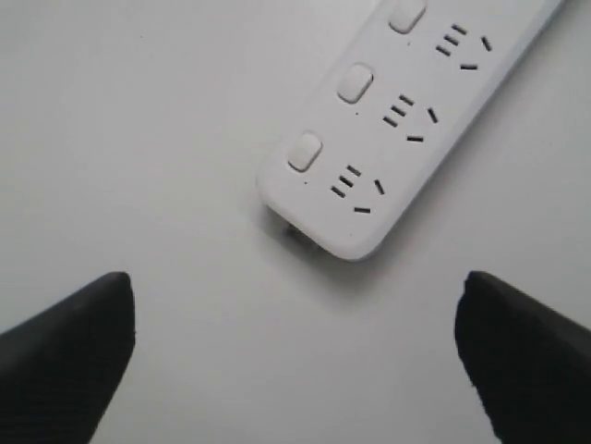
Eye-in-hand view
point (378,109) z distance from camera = 21.5 cm
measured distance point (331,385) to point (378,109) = 13.9 cm
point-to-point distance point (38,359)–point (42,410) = 1.0 cm
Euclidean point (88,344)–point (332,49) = 20.7 cm
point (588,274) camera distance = 21.8 cm
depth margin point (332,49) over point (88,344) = 15.9 cm
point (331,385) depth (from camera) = 23.3 cm
